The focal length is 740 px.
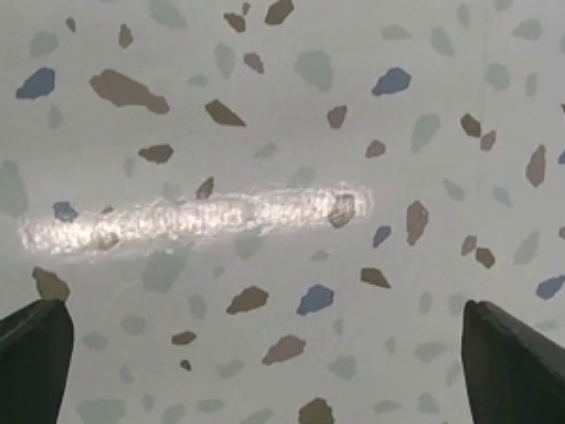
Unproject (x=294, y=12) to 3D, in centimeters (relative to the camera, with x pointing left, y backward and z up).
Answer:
(-0.5, -29.9, 8.2)

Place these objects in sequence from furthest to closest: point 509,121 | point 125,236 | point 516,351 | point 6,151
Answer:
point 509,121 > point 125,236 > point 6,151 > point 516,351

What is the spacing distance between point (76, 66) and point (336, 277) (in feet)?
0.474

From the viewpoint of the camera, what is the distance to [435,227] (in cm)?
34.8

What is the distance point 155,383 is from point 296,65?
14.6cm

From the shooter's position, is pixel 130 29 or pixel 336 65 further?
pixel 336 65

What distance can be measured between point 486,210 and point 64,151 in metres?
0.199

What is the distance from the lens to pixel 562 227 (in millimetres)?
376

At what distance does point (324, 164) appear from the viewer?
320 millimetres

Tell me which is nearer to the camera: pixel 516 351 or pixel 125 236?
pixel 516 351

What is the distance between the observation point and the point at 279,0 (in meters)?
0.296

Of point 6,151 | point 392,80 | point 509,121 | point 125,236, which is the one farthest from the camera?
point 509,121

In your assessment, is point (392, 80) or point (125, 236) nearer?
point (125, 236)

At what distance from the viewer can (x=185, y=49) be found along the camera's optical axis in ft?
0.942

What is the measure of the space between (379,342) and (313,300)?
0.043m

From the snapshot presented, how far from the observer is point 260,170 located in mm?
310

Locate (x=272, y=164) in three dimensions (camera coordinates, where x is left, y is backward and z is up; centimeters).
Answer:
(0.4, -31.1, 2.0)

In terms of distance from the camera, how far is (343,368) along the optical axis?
13.63 inches

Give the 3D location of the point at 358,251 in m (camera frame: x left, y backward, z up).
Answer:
(-0.035, -0.335, -0.018)

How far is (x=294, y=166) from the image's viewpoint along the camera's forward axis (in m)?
0.315

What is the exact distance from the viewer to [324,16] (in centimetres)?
30.4

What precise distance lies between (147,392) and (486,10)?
227mm

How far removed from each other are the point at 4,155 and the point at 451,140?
19.4 centimetres
